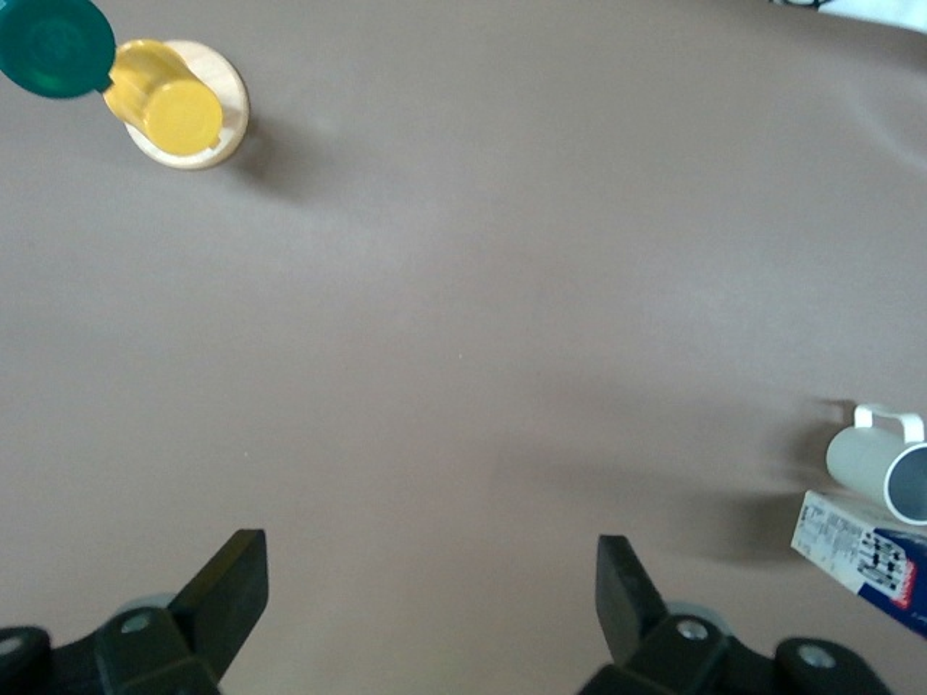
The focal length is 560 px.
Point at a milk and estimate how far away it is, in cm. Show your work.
Location: (869, 559)
Edge pixels: (850, 591), (893, 523)
Apparent size = √((893 - 850)² + (591 - 523)²) = 80 px
Physical size ≈ 8.1 cm
Distance from the camera = focal length · physical size / apparent size = 560 · 8.1 / 80 = 56.7 cm
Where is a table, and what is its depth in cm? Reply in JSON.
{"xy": [433, 572], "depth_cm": 65.8}
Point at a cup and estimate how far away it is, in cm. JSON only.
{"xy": [875, 464], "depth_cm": 57.1}
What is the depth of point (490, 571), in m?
0.66
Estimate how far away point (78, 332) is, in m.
0.62
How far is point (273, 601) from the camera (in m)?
0.66
